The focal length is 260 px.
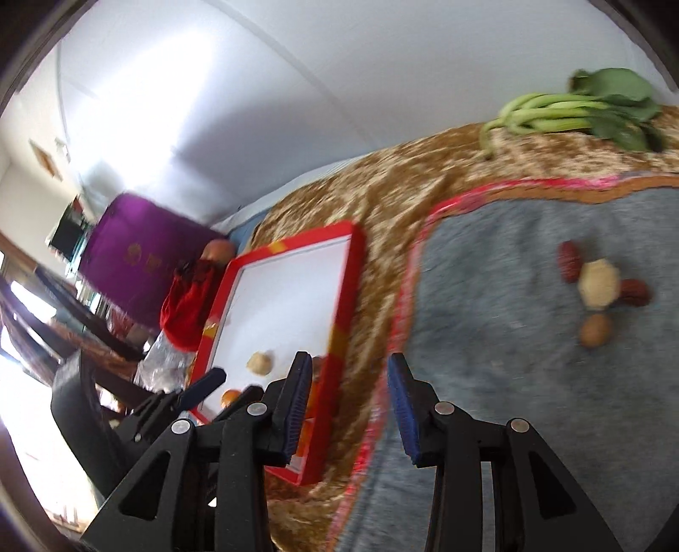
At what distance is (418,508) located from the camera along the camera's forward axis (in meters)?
0.126

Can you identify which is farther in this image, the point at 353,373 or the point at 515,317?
the point at 353,373

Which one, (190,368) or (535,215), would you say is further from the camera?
(190,368)

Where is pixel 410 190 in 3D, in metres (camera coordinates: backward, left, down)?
(-0.262, -0.069, -0.110)

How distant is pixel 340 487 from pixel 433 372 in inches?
4.81

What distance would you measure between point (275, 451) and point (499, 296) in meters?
0.172

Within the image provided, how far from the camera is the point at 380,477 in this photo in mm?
151

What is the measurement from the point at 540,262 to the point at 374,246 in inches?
6.34

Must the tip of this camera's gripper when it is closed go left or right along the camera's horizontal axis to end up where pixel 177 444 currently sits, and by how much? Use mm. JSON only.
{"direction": "left", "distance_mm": 52}

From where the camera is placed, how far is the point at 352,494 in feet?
0.502

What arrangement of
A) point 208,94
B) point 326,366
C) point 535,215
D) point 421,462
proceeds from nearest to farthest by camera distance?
1. point 421,462
2. point 535,215
3. point 326,366
4. point 208,94

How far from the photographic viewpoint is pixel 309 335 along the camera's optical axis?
10.56 inches

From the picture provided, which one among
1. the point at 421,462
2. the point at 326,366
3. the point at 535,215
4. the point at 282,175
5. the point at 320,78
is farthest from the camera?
the point at 282,175

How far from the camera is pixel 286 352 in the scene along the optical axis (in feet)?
0.913

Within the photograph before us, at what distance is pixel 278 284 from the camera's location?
343 mm

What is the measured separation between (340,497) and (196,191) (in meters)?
0.750

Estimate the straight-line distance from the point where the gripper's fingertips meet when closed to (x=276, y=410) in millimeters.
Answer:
55

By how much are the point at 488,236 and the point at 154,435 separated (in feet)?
1.010

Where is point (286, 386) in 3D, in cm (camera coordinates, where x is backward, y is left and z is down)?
(-9.4, 2.3, 3.7)

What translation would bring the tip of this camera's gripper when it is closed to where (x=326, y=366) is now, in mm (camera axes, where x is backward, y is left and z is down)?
(-82, 18, 25)

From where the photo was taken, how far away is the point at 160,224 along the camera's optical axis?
0.458m

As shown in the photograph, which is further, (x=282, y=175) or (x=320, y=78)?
(x=282, y=175)

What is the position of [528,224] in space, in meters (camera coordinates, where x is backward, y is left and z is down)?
(-0.157, -0.137, -0.051)

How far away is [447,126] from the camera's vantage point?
26.7cm

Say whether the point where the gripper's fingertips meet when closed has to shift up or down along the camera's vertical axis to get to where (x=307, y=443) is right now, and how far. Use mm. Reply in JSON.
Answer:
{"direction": "down", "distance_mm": 88}

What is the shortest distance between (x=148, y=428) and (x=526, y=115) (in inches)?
17.73

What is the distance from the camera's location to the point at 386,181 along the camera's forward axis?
0.282 meters
